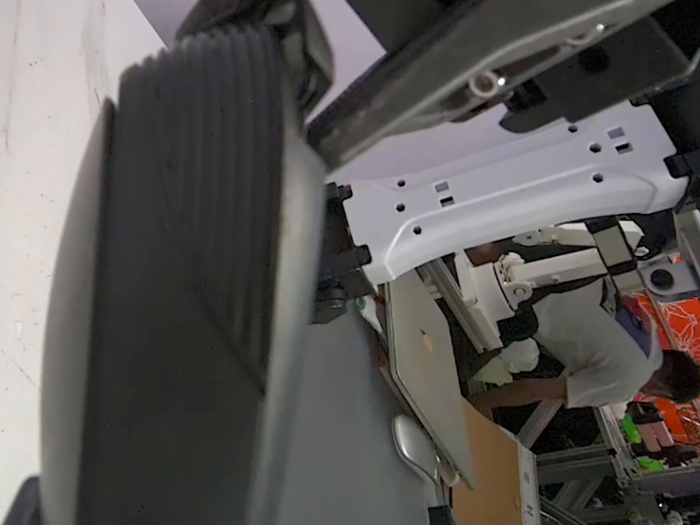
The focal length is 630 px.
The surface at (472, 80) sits 12.7 cm from the camera.
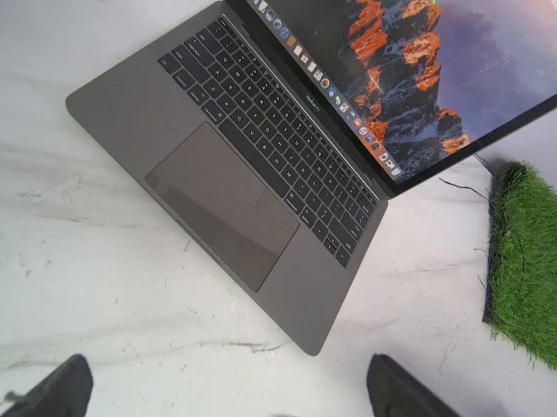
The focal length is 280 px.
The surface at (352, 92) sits 33.3 cm from the camera.
